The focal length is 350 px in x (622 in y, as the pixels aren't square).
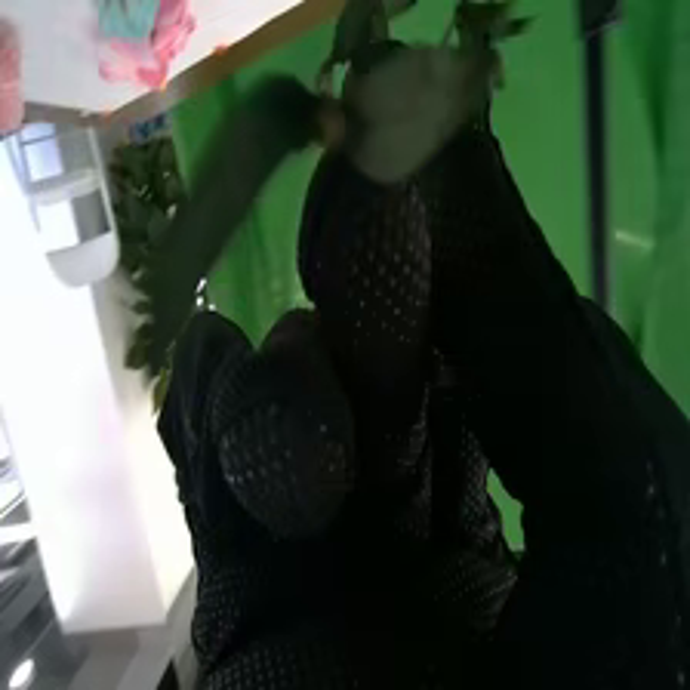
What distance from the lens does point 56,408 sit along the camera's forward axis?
8.186 ft

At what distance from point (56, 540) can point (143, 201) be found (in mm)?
1671

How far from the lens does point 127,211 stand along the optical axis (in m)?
2.429

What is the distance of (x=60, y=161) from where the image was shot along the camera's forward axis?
2.221 meters

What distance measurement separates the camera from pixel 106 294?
2385mm

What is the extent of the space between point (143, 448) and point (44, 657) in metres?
1.483

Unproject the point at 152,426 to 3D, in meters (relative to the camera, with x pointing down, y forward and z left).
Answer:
(0.364, 2.660, 1.506)

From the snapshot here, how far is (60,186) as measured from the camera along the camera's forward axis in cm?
213.3

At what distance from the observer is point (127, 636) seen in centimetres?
279.7

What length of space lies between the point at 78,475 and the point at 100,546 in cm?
35.2

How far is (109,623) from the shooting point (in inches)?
108.94

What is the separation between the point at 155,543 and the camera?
2.658 meters

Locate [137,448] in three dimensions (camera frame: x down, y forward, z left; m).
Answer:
(0.439, 2.547, 1.557)

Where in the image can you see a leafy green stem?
(417, 115)

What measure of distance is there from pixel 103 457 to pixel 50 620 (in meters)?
1.384
